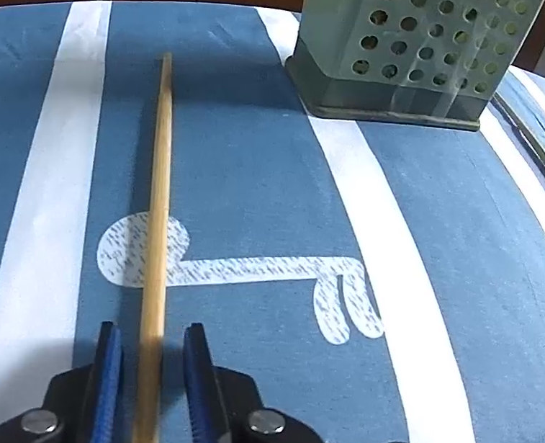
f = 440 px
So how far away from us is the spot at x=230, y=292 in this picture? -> 0.144 meters
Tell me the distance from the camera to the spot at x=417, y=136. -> 0.239 meters
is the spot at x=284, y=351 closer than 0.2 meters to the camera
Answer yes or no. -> Yes
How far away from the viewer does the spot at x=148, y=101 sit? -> 0.202 meters
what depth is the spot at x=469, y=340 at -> 0.157 meters
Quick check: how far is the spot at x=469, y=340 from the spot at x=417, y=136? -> 0.123 meters
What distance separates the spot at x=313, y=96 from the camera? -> 0.224 meters
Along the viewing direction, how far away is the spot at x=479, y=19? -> 0.198 meters
